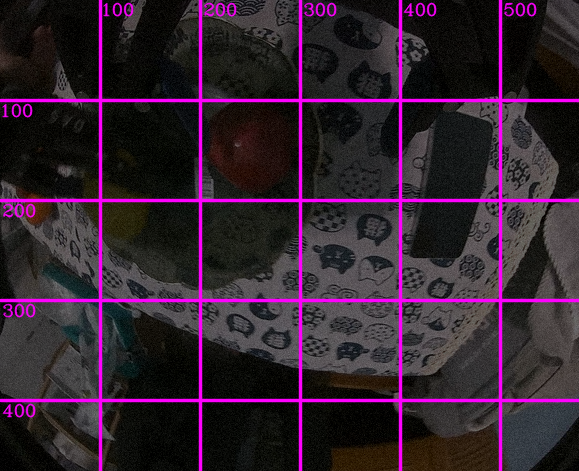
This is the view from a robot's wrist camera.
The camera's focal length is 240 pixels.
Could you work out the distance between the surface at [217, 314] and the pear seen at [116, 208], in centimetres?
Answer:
About 19.6 cm
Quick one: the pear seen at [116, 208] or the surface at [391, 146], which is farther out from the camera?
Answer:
The pear seen at [116, 208]
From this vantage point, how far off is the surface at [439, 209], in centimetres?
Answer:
About 20.5 cm
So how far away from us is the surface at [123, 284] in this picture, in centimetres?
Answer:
About 27.7 cm
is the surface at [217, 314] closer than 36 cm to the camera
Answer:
Yes
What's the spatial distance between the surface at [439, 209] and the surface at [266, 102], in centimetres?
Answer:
About 19.3 cm
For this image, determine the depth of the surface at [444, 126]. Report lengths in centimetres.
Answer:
About 16.4 cm
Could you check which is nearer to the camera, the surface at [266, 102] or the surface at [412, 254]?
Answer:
The surface at [266, 102]
